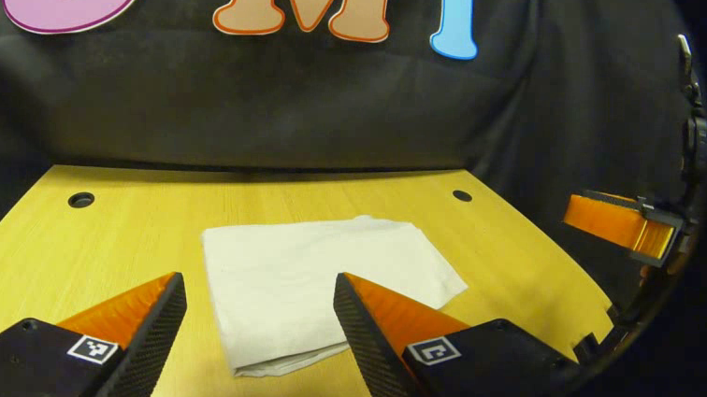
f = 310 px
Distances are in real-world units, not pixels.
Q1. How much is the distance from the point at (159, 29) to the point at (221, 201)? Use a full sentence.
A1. The vector from the point at (159, 29) to the point at (221, 201) has a length of 0.330 m.

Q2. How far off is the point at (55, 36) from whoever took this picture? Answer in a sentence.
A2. The camera's distance to the point at (55, 36) comes out to 0.177 m.

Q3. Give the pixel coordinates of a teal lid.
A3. No teal lid in view, so I can't say.

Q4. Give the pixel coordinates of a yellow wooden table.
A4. (117, 229)

